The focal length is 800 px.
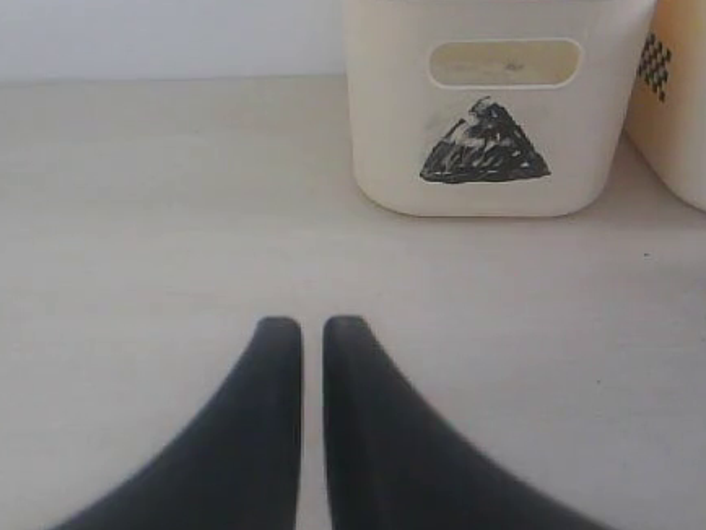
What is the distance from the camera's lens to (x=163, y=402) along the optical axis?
1.218 feet

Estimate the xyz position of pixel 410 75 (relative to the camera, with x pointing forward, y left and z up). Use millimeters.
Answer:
(426, -31, 102)

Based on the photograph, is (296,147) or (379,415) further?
(296,147)

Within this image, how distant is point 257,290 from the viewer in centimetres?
43.8

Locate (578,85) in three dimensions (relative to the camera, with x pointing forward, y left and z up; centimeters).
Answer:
(42.9, -12.0, 9.6)

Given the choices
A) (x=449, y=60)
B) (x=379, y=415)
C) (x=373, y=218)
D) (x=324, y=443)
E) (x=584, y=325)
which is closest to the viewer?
(x=379, y=415)

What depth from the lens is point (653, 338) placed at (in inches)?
16.07

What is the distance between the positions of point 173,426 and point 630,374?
0.211 metres

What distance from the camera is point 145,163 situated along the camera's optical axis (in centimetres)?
55.6

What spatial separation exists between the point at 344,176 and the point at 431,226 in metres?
0.082

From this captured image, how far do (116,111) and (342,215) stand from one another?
0.791 ft

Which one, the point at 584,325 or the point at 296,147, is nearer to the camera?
the point at 584,325

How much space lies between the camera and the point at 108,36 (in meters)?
0.655

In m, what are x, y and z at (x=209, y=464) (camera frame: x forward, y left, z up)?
(0.077, 0.014, -0.019)

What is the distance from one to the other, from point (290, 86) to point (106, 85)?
0.159 metres

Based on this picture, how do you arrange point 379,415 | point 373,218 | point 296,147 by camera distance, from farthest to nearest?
point 296,147 → point 373,218 → point 379,415

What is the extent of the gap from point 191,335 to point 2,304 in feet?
0.358

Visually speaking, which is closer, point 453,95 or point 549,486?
point 549,486

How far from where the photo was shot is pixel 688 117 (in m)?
0.478

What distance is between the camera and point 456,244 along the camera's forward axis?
474 millimetres

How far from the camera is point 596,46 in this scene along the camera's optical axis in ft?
1.359

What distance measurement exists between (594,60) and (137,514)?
0.403 metres

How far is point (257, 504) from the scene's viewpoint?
0.069 meters
